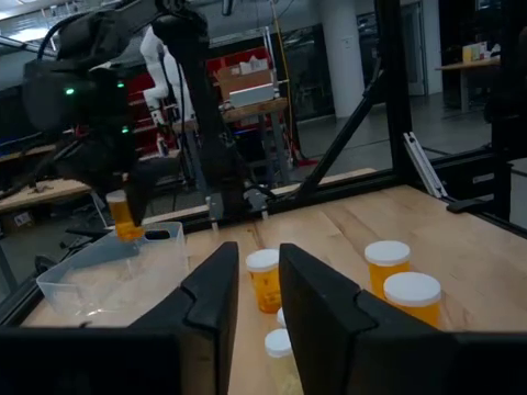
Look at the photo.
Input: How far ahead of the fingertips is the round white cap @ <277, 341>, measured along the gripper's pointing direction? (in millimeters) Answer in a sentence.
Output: Only counting the approach direction, the round white cap @ <277, 341> is forward of the fingertip plane by 133 millimeters.
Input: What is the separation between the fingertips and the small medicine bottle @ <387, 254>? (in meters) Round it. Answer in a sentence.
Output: Distance from the claw tips to the small medicine bottle @ <387, 254> is estimated at 0.31 meters.
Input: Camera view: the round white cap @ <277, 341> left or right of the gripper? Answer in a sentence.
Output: To bring the tool in line with the round white cap @ <277, 341>, nudge it right.
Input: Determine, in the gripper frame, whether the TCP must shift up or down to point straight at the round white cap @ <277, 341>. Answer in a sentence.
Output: In gripper coordinates, the vertical direction toward the round white cap @ <277, 341> is down.
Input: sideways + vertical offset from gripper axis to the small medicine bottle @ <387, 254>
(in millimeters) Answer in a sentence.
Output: In the end effector's frame, pointing the fingers straight at the small medicine bottle @ <387, 254> calls for a shift of 151 millimeters right and 124 millimeters down.
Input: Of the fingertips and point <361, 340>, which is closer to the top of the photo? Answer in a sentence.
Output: The fingertips are nearer the top of the photo than point <361, 340>.
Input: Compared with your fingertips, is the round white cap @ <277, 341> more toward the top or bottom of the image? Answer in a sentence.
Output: The round white cap @ <277, 341> is nearer the bottom of the image than the fingertips.
